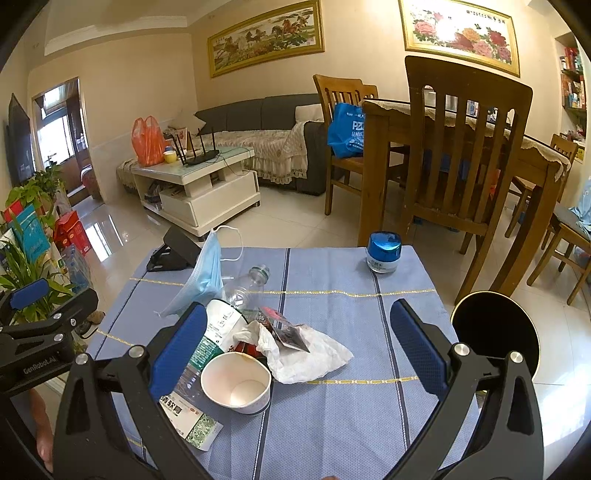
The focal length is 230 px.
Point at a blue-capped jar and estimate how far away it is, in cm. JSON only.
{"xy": [383, 253], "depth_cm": 37.7}
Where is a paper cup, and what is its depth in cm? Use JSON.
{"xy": [236, 382], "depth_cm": 22.2}
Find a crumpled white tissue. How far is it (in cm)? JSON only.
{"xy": [307, 351], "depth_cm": 24.9}
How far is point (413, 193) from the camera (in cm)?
72.5
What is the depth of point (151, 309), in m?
0.344
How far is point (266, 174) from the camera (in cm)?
186.3
